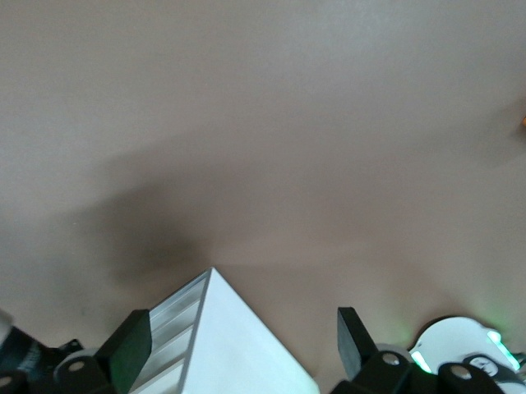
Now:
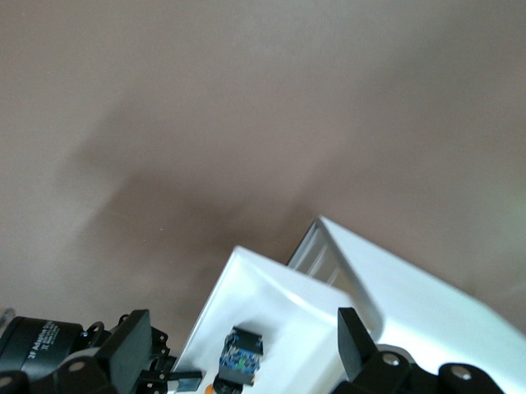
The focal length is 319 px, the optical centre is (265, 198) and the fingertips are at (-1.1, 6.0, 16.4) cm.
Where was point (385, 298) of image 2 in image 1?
[200, 371]
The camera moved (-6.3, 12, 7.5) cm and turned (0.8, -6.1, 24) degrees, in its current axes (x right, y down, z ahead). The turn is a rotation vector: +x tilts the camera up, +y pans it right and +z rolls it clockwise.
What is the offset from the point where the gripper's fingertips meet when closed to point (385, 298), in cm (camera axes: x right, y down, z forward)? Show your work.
Same point in image 1: (200, 371)
Lens distortion: small
With the camera's turn undone = (200, 371) rotated by (-0.8, 6.1, -24) degrees = (310, 381)
Parallax in y = 381 - 298 = 83 px
Pixels from centre = 381 - 198 = 183 px
Depth = (focal length · move down - pixels from centre · move ahead) / parallax = (319 · 12 - 183 · 7.5) / 83 = (3828 - 1372.5) / 83 = 2455.5 / 83 = 29.6 cm
Right of the camera = (x - centre x) · depth / focal length = (385 - 265) · 29.6 / 319 = 11.1 cm
Down from the camera = (y - centre y) · depth / focal length = (298 - 198) · 29.6 / 319 = 9.3 cm
From the fingertips = (right, down, depth) - fingertips = (11.1, 9.3, 29.6) - (-1.1, 6.0, 16.4) = (12.2, 3.3, 13.2) cm
Between the fingers? no
